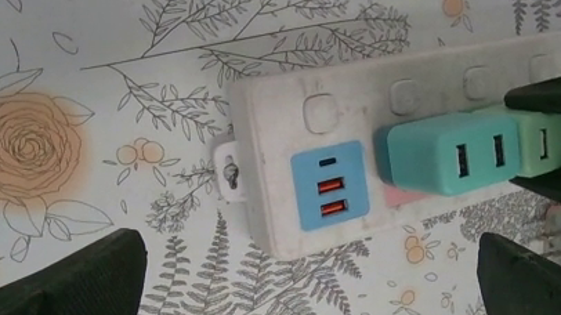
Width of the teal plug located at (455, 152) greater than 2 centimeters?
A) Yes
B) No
A

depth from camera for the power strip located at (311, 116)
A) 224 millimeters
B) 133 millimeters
A

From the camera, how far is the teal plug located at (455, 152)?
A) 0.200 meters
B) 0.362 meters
A

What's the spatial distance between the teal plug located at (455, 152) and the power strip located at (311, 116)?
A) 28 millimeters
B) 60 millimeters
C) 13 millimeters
B

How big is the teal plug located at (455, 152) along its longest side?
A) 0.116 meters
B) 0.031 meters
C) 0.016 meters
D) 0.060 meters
D

